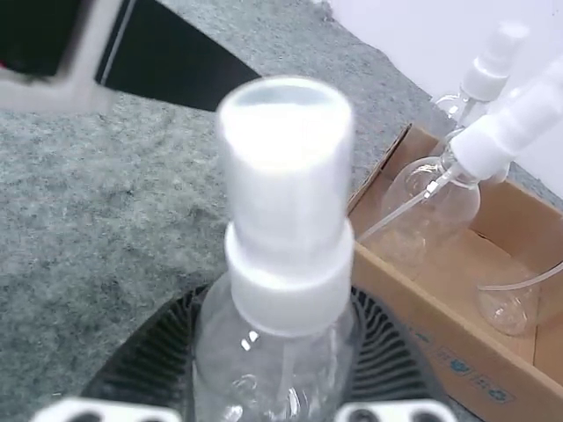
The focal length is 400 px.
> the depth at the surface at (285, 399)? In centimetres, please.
9.6 centimetres
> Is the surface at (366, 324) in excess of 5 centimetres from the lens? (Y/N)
Y
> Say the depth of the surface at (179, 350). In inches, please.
3.7 inches
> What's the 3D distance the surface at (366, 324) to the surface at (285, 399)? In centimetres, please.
2.7 centimetres
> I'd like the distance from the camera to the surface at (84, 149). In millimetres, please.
236 millimetres
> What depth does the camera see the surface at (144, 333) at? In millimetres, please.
94 millimetres
